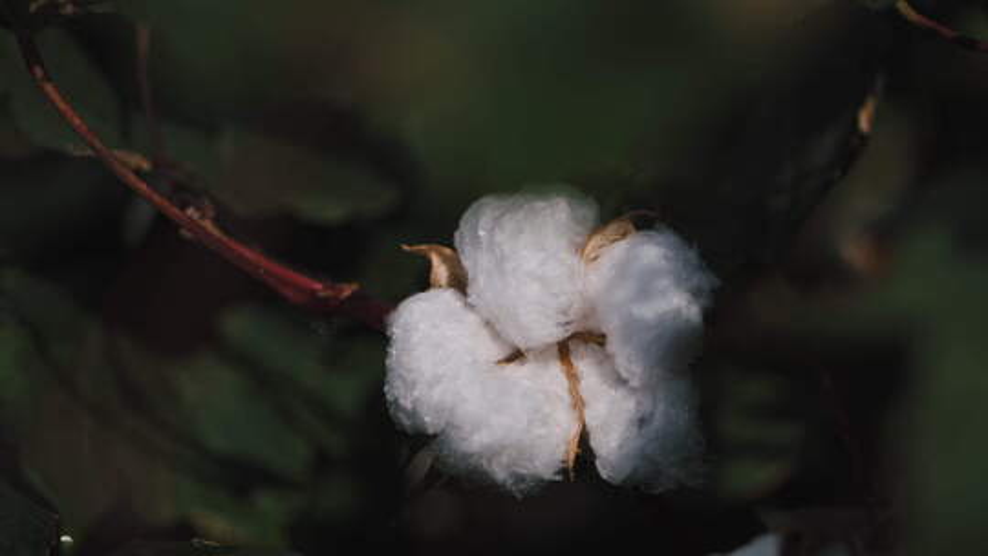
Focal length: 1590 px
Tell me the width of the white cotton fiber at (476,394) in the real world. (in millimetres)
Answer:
31 mm
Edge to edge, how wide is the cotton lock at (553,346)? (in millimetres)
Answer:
66 mm
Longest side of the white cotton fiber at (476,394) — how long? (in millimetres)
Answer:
50 mm
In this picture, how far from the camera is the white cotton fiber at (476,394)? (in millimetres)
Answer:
338 mm
